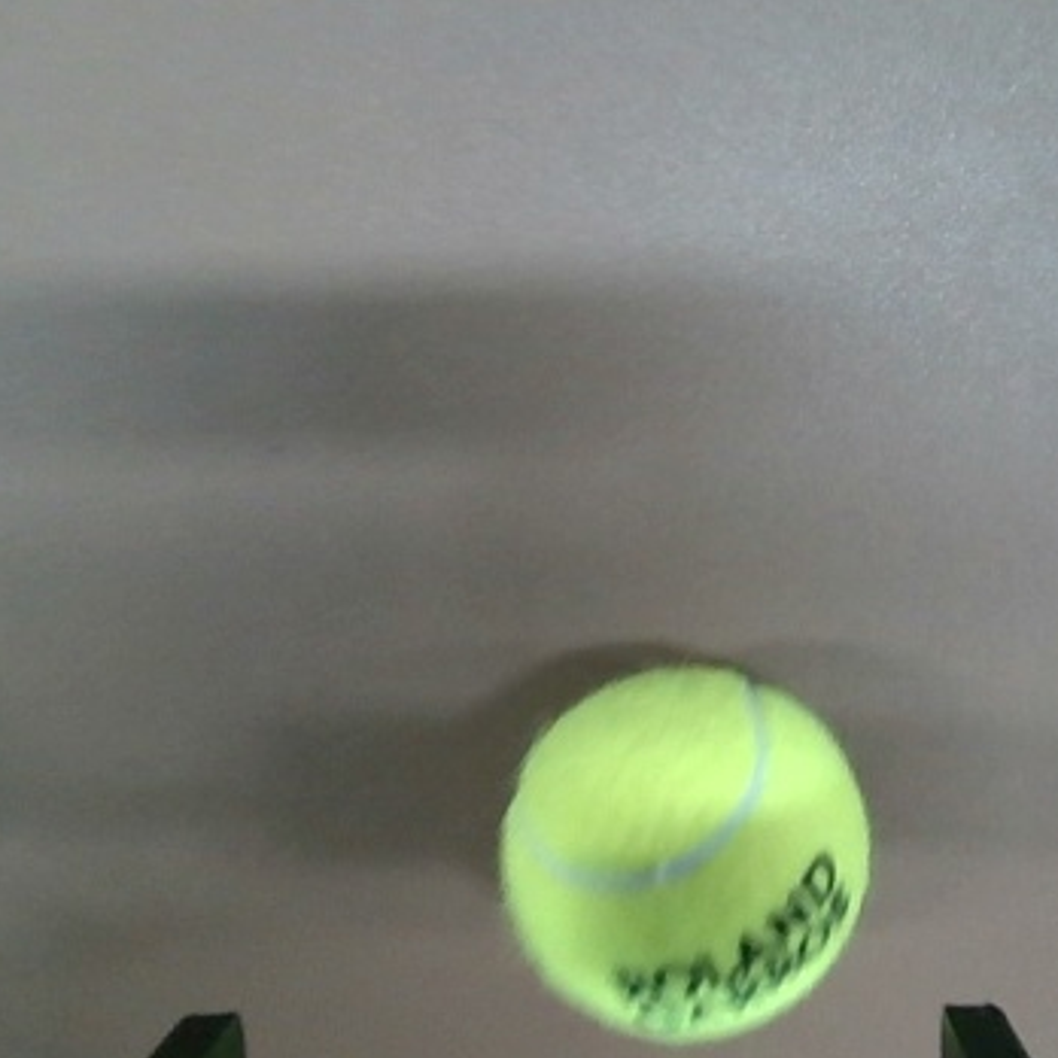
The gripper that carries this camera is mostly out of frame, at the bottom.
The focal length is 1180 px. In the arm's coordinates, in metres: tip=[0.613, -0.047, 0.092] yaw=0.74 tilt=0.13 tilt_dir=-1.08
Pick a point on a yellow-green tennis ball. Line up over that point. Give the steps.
Yellow-green tennis ball: pixel (688, 819)
Spot straight below the gripper: (611, 924)
Error right in the picture ~ 0.013 m
Error up in the picture ~ 0.017 m
Picture right, in the arm's axes = (cos(yaw), sin(yaw)) = (cos(0.74), sin(0.74)) = (0.738, 0.674)
Picture up, in the arm's axes = (-sin(yaw), cos(yaw)) = (-0.674, 0.738)
Move = error right * picture right + error up * picture up = 0.013 * (0.738, 0.674) + 0.017 * (-0.674, 0.738) = (-0.002, 0.021) m
New position = tip + move = (0.613, -0.047) + (-0.002, 0.021) = (0.611, -0.026) m
Length of the move = sqrt((-0.002)**2 + 0.021**2) = 0.021 m
Lined up to begin with (within 0.02 m)? 0.021 >= 0.02, so no
